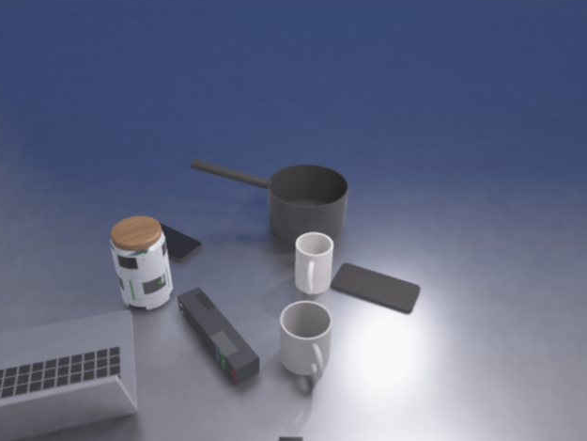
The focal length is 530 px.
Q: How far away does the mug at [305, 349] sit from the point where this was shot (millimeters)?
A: about 802mm
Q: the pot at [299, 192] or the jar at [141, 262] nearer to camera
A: the jar
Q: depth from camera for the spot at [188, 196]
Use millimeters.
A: about 1243mm
